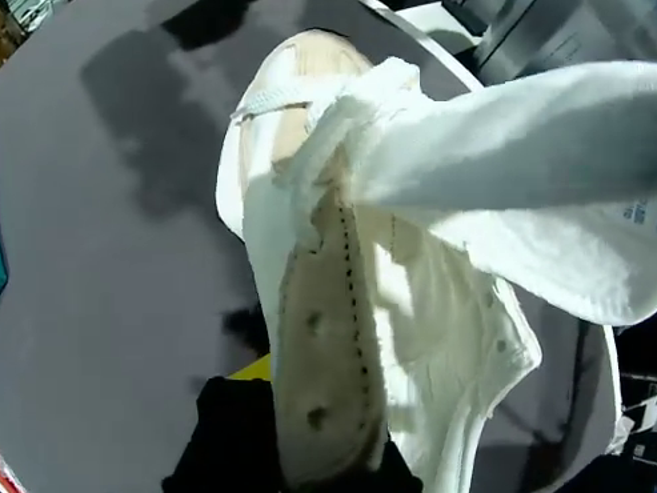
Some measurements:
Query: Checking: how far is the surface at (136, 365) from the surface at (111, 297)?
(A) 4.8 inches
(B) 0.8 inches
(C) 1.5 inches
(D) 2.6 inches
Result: (D)
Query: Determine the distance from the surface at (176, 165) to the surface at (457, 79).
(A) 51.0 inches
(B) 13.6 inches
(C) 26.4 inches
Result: (B)
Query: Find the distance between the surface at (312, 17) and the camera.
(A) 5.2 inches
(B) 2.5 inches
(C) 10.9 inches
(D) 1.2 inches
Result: (C)
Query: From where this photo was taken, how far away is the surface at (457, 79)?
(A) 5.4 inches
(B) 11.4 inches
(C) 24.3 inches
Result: (B)
